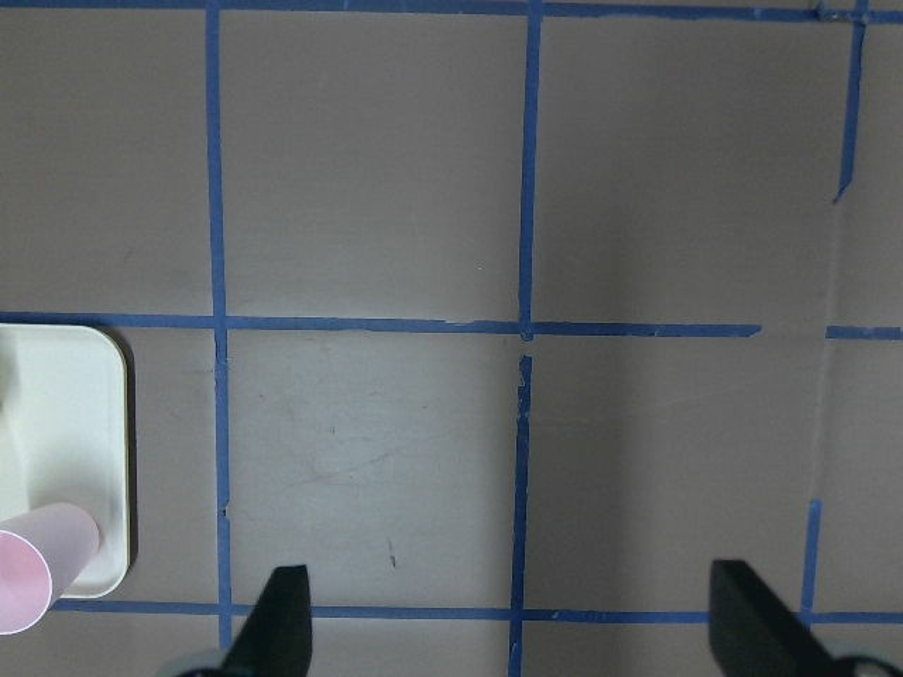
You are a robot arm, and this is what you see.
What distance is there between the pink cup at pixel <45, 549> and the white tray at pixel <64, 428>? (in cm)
10.5 cm
